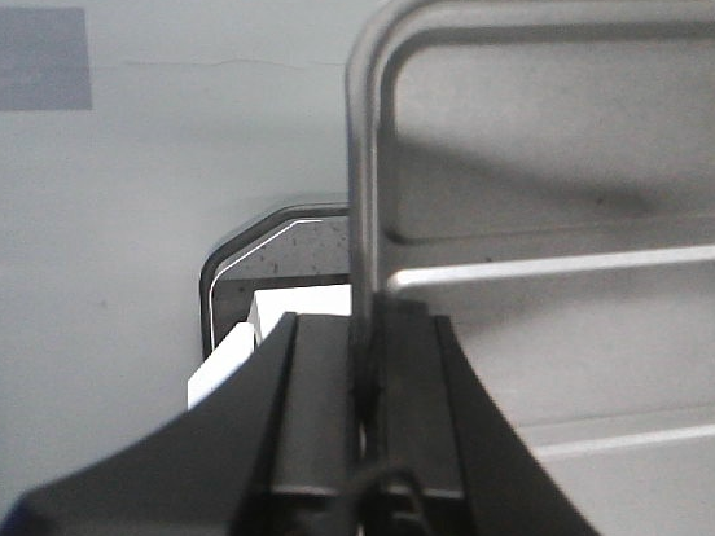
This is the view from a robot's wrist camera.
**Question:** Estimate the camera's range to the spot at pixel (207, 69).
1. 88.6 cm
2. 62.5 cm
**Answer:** 1

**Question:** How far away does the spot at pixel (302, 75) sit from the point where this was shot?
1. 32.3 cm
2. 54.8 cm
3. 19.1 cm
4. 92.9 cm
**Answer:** 4

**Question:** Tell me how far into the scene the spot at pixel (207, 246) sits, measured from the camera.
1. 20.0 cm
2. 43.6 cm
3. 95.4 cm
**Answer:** 3

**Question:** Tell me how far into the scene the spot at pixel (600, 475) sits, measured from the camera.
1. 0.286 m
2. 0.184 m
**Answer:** 2

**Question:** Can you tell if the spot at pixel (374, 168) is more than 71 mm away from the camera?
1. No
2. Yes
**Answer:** 2

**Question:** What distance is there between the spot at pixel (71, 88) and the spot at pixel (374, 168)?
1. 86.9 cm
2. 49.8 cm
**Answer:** 1

